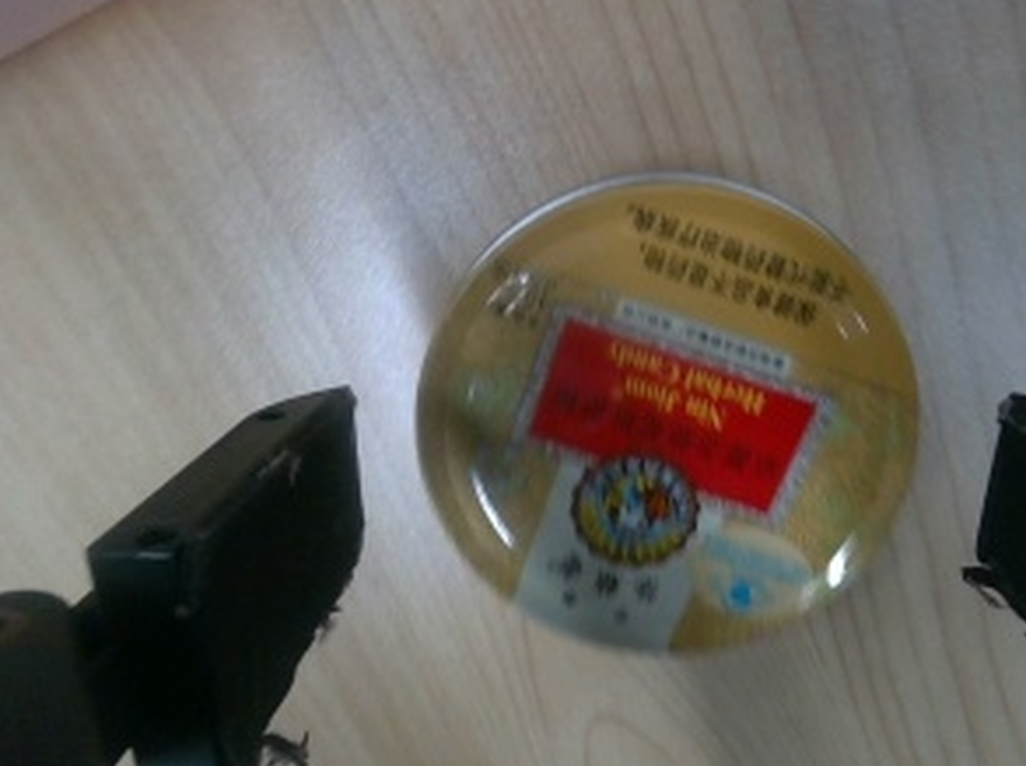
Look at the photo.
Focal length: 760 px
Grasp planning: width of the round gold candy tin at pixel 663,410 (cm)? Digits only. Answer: 8
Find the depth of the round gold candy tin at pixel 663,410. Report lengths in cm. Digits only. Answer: 12
